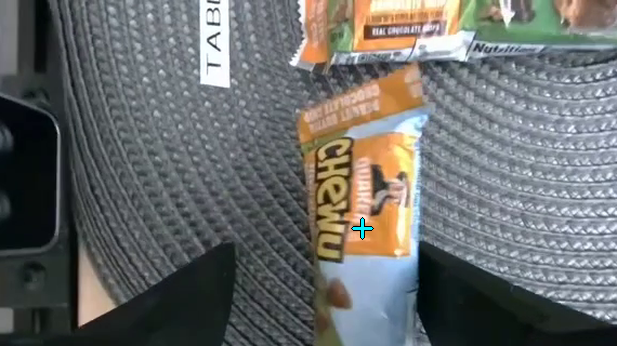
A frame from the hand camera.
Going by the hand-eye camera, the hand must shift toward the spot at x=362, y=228 up.
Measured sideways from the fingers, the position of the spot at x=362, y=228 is 0.8 centimetres right.
